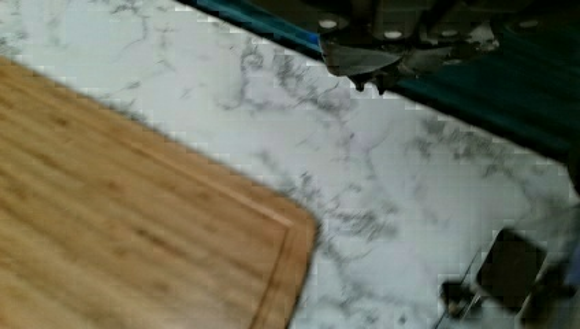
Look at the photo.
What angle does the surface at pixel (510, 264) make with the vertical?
81°
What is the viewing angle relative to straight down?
23°
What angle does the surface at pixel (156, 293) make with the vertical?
90°
